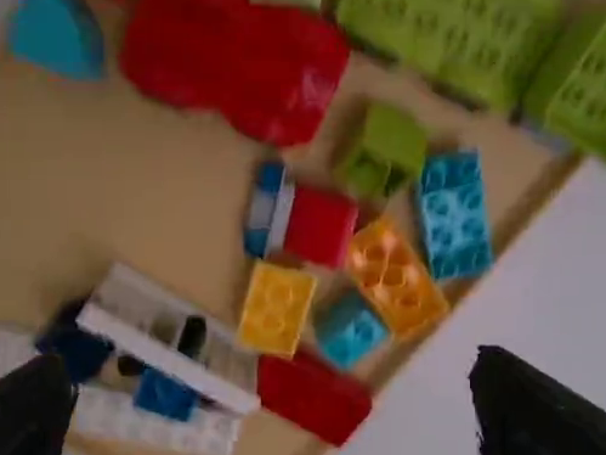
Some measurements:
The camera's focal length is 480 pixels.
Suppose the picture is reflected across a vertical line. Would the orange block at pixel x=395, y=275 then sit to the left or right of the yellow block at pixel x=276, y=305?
left
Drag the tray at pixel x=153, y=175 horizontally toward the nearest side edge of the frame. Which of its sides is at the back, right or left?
right
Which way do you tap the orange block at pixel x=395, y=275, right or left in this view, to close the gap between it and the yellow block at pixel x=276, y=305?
left
